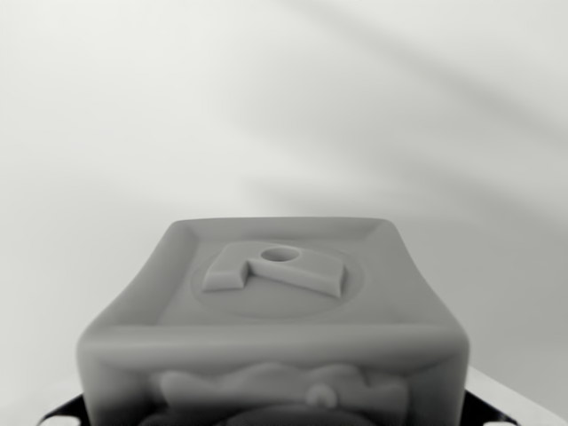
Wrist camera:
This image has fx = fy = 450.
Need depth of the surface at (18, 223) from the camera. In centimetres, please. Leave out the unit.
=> 17.7
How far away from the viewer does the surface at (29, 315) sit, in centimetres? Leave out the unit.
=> 18.9
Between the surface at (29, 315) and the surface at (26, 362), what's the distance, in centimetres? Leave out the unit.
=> 2.3
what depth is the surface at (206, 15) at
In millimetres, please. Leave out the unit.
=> 157
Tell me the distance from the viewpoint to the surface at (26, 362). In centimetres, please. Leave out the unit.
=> 19.5
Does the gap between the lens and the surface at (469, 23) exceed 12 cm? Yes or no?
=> Yes.
